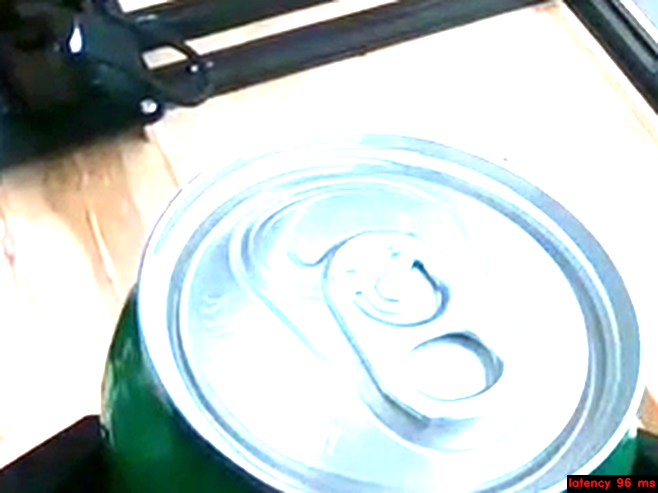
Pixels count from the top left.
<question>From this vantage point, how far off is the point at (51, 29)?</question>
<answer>Close to 41.9 centimeters.</answer>
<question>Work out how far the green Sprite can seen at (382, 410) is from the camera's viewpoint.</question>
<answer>It's about 7.5 centimeters away.</answer>
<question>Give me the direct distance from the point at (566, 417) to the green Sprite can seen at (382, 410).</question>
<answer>Somewhere around 1.9 centimeters.</answer>
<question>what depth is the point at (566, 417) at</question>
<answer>Roughly 7.7 centimeters.</answer>
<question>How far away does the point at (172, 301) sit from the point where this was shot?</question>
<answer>Looks like 8.0 centimeters.</answer>
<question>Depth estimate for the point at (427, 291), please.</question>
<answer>Depth: 8.4 centimeters.</answer>
